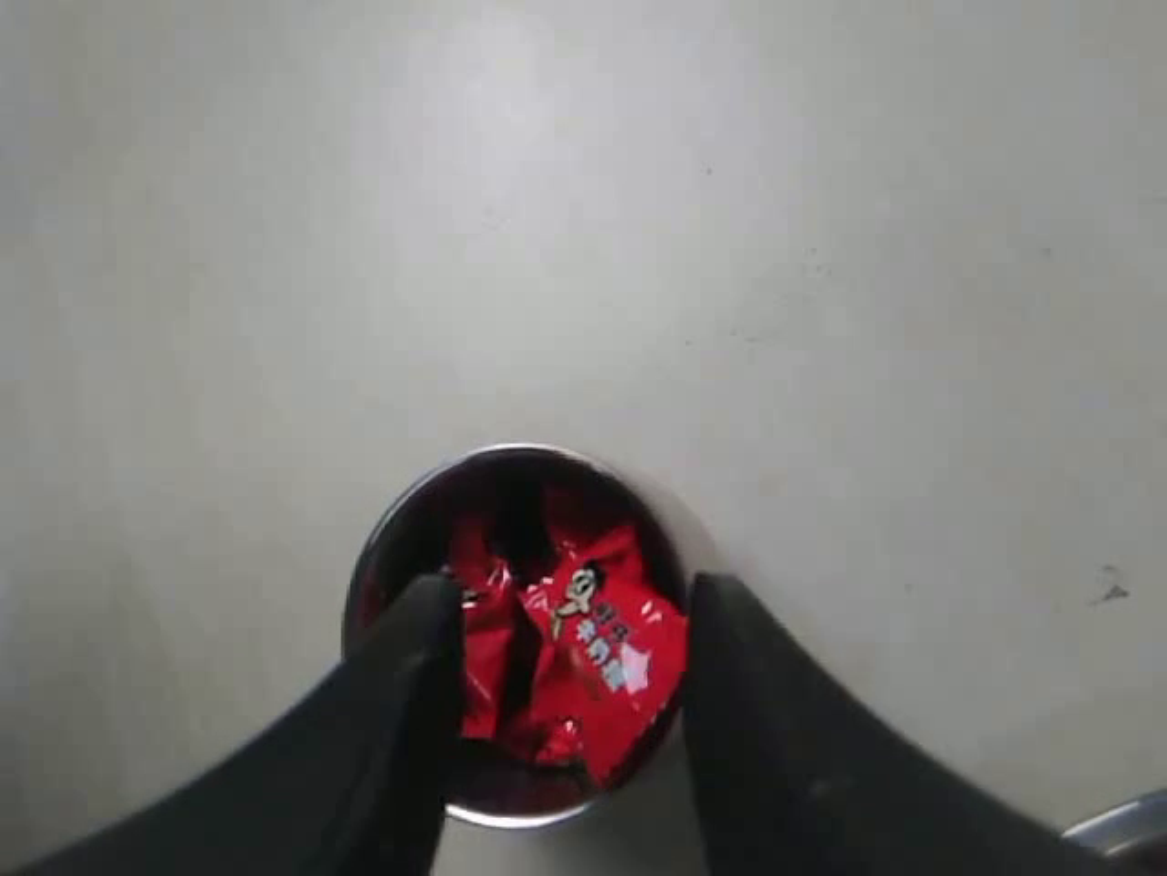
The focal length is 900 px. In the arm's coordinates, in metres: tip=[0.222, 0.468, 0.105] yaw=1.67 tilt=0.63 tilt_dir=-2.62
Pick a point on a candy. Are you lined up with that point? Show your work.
Candy: at (606, 663)
Spot straight below the gripper: (648, 626)
Gap right in the picture ≈ -0.008 m
Gap up in the picture ≈ -0.007 m
Picture right, in the arm's axes = (cos(yaw), sin(yaw)) = (cos(1.67), sin(1.67)) = (-0.099, 0.995)
Picture up, in the arm's axes = (-sin(yaw), cos(yaw)) = (-0.995, -0.099)
Move = gap right · picture right + gap up · picture up = -0.008 · (-0.099, 0.995) + (-0.007) · (-0.995, -0.099) = (0.008, -0.007) m
New position = tip + move = (0.222, 0.468) + (0.008, -0.007) = (0.230, 0.461) m
Distance to move = √(0.008² + (-0.007)²) = 0.011 m
Lined up (within 0.02 m)? 0.011 < 0.02, so yes
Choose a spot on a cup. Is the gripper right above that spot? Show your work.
Cup: at (513, 455)
Spot straight below the gripper: (648, 626)
Gap right in the picture ≈ -0.025 m
Gap up in the picture ≈ 0.032 m
Picture right, in the arm's axes = (cos(yaw), sin(yaw)) = (cos(1.67), sin(1.67)) = (-0.099, 0.995)
Picture up, in the arm's axes = (-sin(yaw), cos(yaw)) = (-0.995, -0.099)
Move = gap right · picture right + gap up · picture up = -0.025 · (-0.099, 0.995) + 0.032 · (-0.995, -0.099) = (-0.029, -0.028) m
New position = tip + move = (0.222, 0.468) + (-0.029, -0.028) = (0.193, 0.440) m
Distance to move = √((-0.029)² + (-0.028)²) = 0.040 m
Lined up (within 0.02 m)? 0.040 ≥ 0.02, so no
